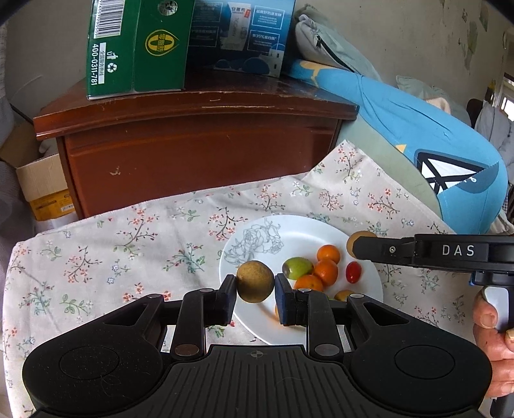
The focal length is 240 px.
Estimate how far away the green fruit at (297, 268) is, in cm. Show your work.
Real size ≈ 2.3 cm
Opposite edges: (292, 257), (301, 276)
Apparent size = √((301 - 292)² + (276 - 257)²) = 21 px
Distance = focal length × real size / apparent size = 240 × 2.3 / 21 = 26.3 cm
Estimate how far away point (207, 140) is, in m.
0.306
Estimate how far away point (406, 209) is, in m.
0.328
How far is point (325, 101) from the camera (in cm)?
33.2
